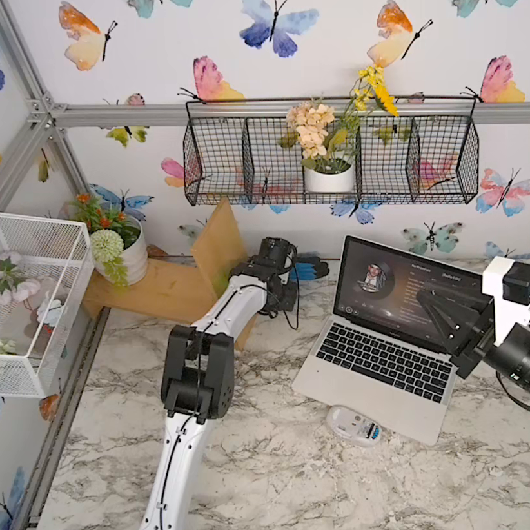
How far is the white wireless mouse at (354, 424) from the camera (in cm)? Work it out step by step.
Endpoints: (327, 413), (380, 435)
Physical size ~ 10.8 cm
Apparent size = sqrt((380 - 327)**2 + (435 - 413)**2) = 57 px
Focal length ~ 490 px
Distance = focal length * physical size / apparent size = 490 * 10.8 / 57 = 92.8 cm
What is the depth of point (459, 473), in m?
0.891
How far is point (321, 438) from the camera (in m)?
0.933
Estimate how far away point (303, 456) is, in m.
0.911
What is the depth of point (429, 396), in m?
0.981
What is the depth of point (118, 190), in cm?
111.5
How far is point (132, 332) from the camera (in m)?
1.095
